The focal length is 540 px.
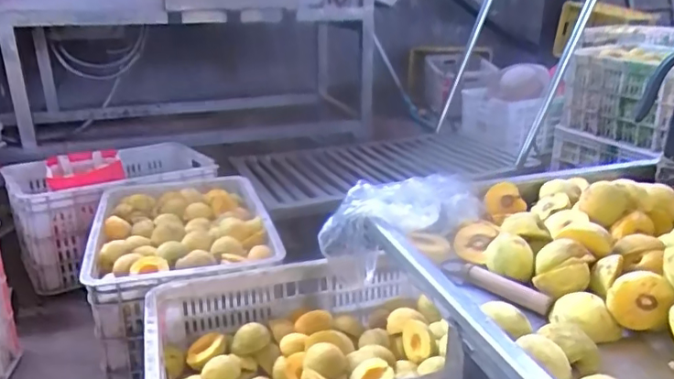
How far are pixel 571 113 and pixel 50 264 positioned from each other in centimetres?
172.2

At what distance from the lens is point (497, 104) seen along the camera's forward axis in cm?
261.0

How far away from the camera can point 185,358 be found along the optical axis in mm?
891

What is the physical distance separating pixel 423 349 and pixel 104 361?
0.601 metres

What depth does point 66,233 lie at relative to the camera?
1524mm

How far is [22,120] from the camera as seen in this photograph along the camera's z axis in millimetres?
2568

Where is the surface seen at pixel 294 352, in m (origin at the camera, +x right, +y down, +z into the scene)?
(-0.068, 0.260, 0.853)

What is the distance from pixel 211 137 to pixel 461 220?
2.323 metres

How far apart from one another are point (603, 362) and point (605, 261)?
13.5cm

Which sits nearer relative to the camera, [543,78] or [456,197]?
[456,197]

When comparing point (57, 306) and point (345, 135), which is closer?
point (57, 306)

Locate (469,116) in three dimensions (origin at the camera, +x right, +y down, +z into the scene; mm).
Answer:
(661, -364, 2680)

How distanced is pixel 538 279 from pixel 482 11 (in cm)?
171.1

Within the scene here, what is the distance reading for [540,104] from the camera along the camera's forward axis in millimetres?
2188

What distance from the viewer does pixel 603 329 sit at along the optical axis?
0.558 meters

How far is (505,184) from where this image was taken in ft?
2.730

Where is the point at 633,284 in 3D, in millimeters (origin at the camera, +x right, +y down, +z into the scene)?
(301, 96, 545)

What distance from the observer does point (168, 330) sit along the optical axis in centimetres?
95.0

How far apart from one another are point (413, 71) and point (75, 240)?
1.951m

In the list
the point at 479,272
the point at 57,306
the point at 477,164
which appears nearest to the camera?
the point at 479,272

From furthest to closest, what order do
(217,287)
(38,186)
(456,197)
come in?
(38,186), (217,287), (456,197)

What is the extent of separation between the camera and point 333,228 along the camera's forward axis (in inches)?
30.19

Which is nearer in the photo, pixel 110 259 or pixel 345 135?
pixel 110 259
